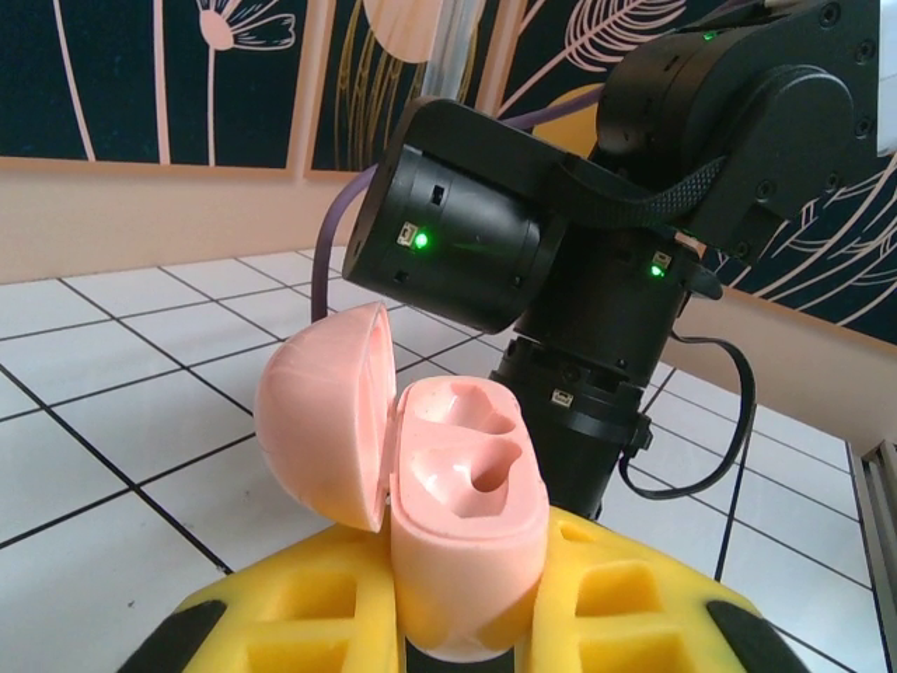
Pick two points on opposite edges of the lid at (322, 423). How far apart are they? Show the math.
Physical size ~ 2.8 cm
Edge pixels: (315, 510), (332, 314)
Size in the image = sqrt((332 - 315)**2 + (510 - 314)**2) = 197 px
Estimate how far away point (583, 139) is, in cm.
78.7
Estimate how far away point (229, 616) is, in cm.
6.0
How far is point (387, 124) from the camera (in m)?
0.828
